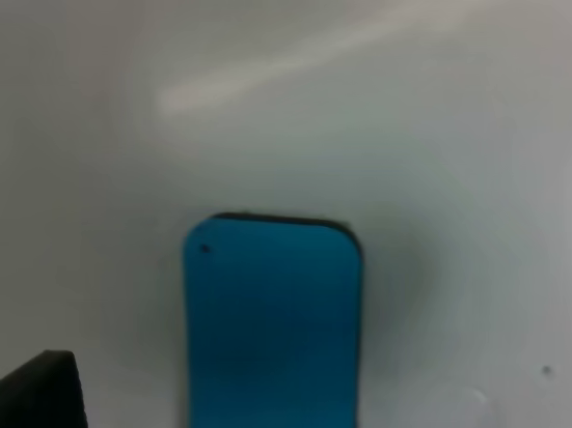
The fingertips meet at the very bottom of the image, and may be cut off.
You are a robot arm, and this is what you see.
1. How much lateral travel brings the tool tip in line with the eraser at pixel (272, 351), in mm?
Left by 22 millimetres
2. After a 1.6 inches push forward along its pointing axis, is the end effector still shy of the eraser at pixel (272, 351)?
Yes
